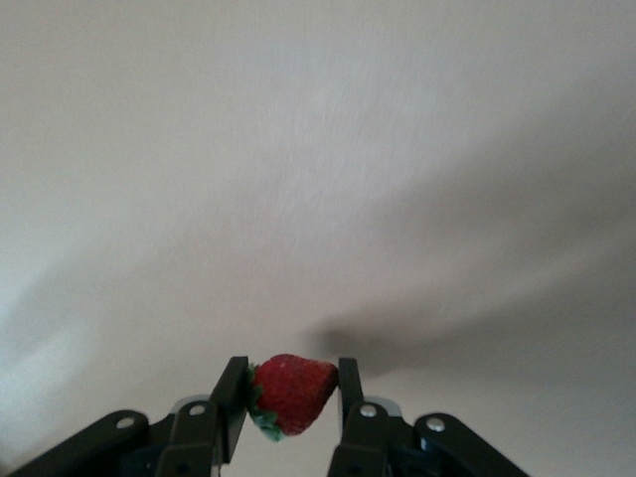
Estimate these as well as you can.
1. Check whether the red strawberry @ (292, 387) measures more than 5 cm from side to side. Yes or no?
no
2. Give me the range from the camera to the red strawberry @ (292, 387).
Roughly 13.6 cm.
